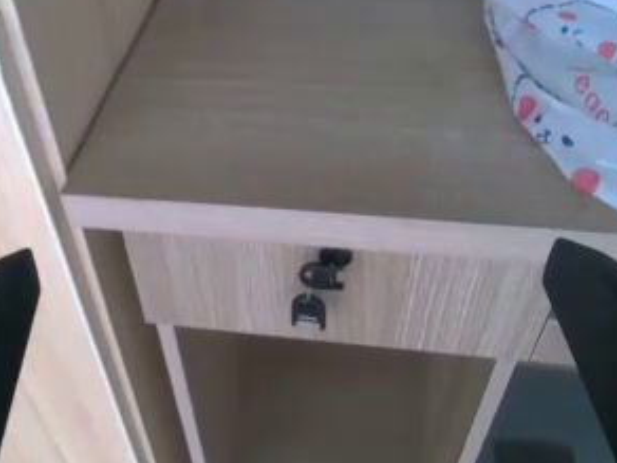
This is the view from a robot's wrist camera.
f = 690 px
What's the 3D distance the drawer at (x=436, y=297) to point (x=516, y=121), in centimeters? 12.5 cm
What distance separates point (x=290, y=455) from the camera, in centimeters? 89.6 cm
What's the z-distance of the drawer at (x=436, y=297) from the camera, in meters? 0.480 m
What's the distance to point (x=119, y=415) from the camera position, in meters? 0.602 m
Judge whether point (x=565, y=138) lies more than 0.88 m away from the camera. no
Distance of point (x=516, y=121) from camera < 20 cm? no
